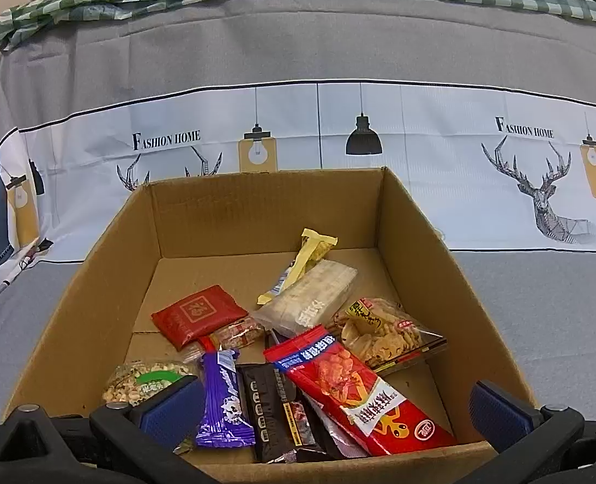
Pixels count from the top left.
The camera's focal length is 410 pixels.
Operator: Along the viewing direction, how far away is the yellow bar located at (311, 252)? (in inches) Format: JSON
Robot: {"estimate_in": 16.9}
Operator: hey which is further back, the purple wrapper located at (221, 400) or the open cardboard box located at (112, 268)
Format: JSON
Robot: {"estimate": "open cardboard box"}
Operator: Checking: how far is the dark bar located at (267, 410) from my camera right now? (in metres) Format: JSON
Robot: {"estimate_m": 0.277}
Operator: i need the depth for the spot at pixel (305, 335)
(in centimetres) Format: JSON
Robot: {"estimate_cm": 31.3}
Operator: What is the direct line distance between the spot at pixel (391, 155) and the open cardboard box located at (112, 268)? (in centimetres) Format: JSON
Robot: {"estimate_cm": 46.2}
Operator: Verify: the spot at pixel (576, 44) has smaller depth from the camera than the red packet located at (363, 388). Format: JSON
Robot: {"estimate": false}
